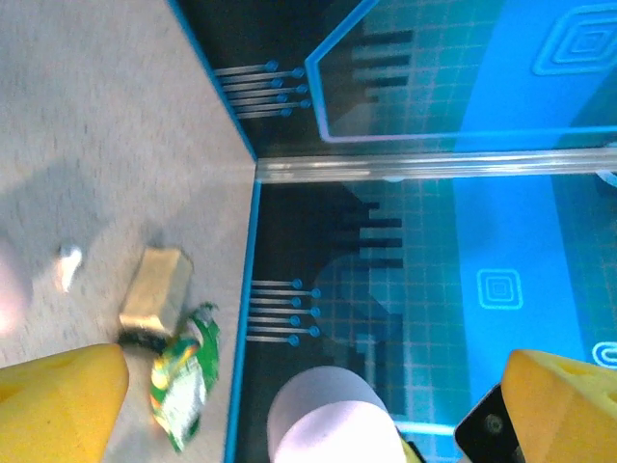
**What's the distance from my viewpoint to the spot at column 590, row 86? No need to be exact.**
586 mm

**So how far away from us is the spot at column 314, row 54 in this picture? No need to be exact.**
557 mm

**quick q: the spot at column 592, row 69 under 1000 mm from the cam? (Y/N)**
Y

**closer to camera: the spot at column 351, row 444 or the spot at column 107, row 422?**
the spot at column 107, row 422

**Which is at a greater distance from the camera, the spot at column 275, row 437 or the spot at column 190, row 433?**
the spot at column 190, row 433

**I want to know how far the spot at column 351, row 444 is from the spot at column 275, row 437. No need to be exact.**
23 mm

